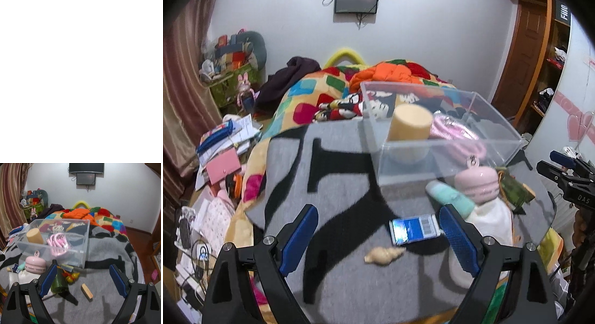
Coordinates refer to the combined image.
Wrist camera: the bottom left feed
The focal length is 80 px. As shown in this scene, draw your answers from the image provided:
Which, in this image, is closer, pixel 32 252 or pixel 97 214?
pixel 32 252

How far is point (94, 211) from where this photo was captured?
89.2cm

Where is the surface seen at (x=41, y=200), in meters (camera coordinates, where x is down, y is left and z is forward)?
(-1.055, 0.960, 1.502)

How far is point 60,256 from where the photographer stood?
19.3 centimetres

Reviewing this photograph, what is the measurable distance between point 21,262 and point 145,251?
5.938ft

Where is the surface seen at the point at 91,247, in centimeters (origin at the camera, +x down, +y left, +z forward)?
(1.4, -3.9, 26.9)

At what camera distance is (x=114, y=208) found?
155.5cm

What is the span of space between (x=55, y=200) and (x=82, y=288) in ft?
6.57

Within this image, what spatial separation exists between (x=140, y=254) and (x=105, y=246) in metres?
1.32

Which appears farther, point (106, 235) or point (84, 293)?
point (106, 235)

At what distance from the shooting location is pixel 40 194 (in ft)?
4.69

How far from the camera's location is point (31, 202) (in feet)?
4.20

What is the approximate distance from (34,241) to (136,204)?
6.829ft

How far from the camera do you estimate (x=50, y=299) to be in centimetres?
13.8

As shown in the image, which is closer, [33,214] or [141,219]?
[33,214]

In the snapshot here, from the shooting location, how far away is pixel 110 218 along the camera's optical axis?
0.77 m

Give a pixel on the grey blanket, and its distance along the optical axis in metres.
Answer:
(96,299), 0.147 metres

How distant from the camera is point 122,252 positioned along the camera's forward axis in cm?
25.7
